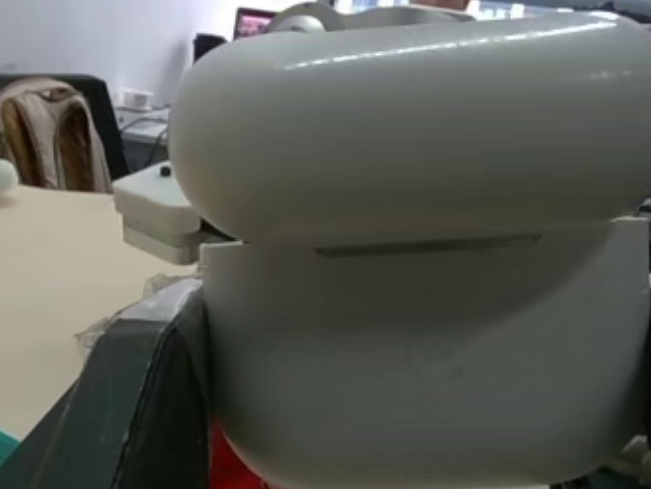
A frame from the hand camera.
the spot at pixel (200, 208) depth (from camera)	8 centimeters
distance from the spot at pixel (378, 313) to the spot at pixel (353, 133)	2 centimeters
the spot at pixel (353, 133) camera range	8 centimeters
dist the spot at pixel (456, 137) to the spot at pixel (380, 189)	1 centimeter
the spot at pixel (529, 54) camera distance	8 centimeters
range to the spot at pixel (537, 293)	9 centimeters
